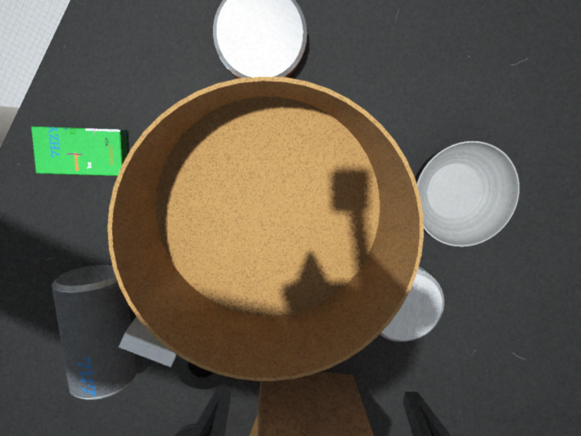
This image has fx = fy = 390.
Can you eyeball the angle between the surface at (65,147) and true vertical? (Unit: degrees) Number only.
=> 90
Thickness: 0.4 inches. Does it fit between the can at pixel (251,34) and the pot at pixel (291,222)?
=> Nope
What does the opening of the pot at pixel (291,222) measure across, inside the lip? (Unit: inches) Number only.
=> 9.6
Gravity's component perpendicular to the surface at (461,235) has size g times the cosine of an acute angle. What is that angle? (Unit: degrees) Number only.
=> 52
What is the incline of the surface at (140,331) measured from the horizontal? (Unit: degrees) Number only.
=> 90
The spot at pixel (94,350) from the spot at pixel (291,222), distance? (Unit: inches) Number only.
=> 9.1
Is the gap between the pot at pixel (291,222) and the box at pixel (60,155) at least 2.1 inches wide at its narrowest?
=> Nope
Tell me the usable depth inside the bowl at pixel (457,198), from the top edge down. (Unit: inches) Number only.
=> 1.1
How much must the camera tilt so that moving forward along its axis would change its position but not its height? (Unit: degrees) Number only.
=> 77
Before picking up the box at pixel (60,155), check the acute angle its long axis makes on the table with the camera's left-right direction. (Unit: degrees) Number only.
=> 2
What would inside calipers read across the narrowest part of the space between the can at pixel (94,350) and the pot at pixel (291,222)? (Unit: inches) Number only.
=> 1.4
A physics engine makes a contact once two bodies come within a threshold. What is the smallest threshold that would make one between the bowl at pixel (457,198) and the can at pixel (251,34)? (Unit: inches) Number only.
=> 6.3
